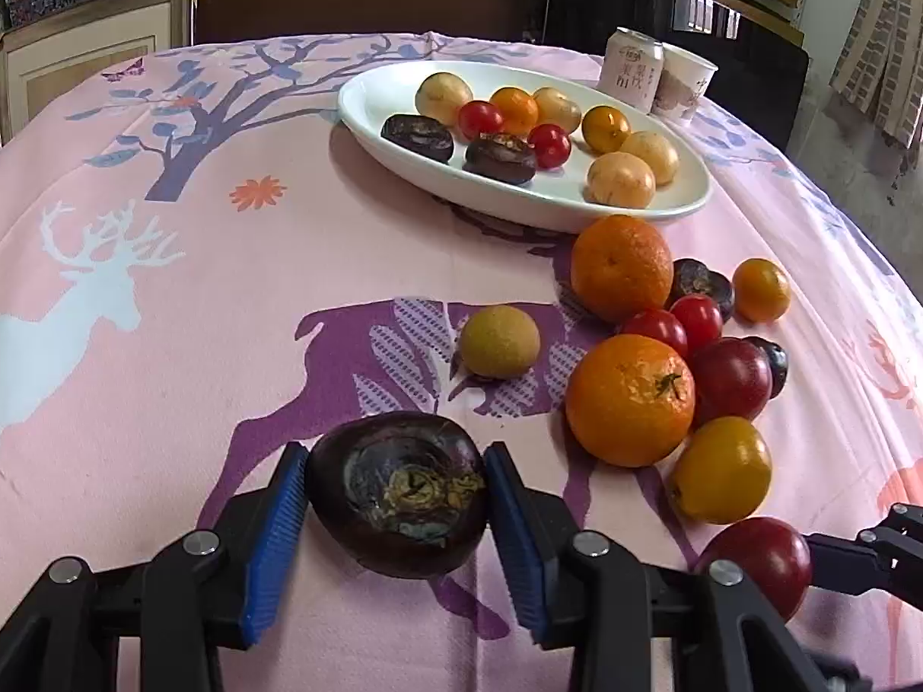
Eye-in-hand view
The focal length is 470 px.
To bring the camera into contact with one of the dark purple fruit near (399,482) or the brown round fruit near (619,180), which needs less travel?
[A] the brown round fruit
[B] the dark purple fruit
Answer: B
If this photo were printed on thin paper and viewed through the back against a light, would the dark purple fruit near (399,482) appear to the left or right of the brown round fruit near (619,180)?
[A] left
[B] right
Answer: B
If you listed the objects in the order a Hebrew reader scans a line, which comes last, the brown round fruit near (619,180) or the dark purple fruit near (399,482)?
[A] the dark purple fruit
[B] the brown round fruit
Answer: A
